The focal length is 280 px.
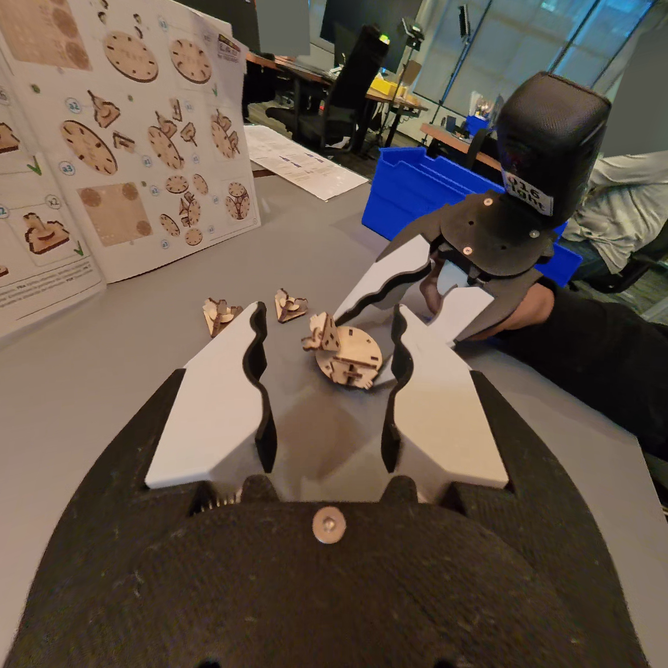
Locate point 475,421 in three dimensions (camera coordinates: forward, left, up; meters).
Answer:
(0.074, -0.038, -0.023)

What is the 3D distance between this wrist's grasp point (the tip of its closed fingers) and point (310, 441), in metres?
0.088

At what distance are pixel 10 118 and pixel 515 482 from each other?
0.264 meters

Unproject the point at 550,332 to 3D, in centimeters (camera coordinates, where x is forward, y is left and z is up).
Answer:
(27.9, -21.6, 0.2)

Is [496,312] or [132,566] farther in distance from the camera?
[496,312]

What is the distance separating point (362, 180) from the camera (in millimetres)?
598

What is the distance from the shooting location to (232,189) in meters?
0.288

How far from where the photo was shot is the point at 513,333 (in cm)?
29.9

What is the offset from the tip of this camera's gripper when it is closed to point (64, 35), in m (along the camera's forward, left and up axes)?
(0.003, 0.150, 0.152)

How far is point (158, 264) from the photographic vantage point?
0.235 m

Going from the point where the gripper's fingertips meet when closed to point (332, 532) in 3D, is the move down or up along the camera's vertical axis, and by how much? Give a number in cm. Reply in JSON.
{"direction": "down", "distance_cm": 5.2}

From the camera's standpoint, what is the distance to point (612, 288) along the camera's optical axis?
1592 millimetres

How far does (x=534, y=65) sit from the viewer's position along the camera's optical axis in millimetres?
4350

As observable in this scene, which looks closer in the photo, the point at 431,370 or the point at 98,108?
the point at 431,370

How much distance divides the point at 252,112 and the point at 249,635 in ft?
12.067

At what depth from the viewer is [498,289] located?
0.622 ft

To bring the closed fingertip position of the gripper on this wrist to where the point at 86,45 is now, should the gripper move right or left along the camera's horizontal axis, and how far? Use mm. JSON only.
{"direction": "left", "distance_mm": 145}

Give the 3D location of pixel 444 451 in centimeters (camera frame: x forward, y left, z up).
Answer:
(6.7, -2.6, -2.8)

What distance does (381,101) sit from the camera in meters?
2.932

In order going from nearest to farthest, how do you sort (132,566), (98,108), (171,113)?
1. (132,566)
2. (98,108)
3. (171,113)

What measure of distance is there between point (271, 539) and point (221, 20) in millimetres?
359

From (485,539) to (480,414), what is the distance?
0.034 meters

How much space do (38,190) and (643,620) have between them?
17.25 inches

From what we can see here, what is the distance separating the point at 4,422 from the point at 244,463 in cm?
15.6

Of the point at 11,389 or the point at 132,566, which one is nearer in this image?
the point at 132,566

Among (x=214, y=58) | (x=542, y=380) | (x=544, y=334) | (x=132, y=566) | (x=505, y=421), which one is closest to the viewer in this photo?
(x=132, y=566)

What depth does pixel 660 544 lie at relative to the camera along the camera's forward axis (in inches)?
8.31
